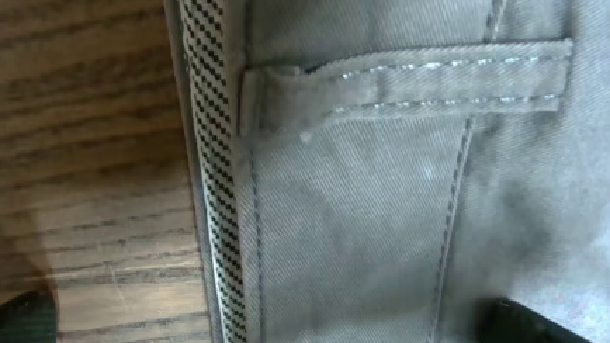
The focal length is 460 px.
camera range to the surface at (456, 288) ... 4 inches
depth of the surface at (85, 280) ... 4 inches
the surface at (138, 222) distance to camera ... 4 inches
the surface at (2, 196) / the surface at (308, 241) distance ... 2 inches
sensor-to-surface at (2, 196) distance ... 3 inches
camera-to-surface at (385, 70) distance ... 3 inches
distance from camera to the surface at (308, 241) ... 4 inches
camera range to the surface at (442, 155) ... 3 inches
